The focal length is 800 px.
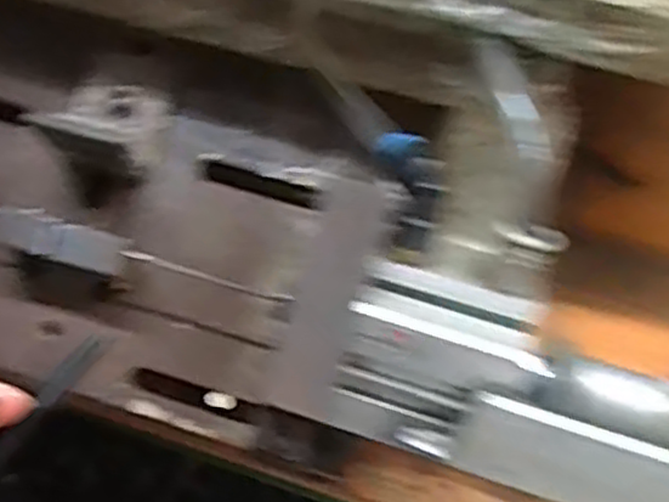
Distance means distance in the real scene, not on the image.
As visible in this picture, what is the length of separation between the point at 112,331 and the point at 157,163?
0.222 feet

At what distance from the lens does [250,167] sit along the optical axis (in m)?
0.308

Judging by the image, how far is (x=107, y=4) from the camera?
33.4 centimetres

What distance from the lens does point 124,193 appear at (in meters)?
0.307

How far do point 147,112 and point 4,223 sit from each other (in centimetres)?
7.2

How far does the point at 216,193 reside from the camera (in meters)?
0.306

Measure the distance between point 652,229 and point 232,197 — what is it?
7.39 inches

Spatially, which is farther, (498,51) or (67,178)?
(67,178)

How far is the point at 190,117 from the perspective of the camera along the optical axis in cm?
30.7

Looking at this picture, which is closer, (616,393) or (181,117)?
(616,393)

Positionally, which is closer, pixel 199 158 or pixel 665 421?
pixel 665 421

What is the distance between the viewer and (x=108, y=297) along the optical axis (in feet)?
0.978

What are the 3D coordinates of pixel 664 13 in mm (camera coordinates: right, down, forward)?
(92, -68, 251)

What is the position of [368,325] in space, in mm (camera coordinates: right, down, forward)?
(9, 22, 245)

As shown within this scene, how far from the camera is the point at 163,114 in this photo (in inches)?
12.08

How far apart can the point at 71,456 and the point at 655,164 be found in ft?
1.058

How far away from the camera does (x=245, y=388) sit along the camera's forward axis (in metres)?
0.295

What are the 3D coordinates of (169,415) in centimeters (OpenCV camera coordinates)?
(-6.2, 6.1, 29.3)

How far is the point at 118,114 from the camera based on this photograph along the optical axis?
305 millimetres

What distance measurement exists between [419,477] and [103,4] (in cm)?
23.4

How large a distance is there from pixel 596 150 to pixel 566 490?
174 millimetres
